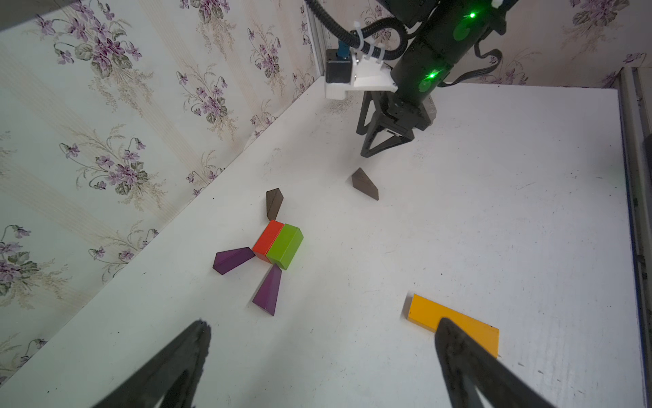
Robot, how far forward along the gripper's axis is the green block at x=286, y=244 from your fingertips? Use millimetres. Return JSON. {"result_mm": 233}
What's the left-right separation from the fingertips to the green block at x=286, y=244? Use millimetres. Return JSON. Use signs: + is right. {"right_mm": -56}
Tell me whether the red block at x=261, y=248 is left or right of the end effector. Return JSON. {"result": "left"}
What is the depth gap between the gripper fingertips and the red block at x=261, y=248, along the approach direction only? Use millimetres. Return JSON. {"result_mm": 233}
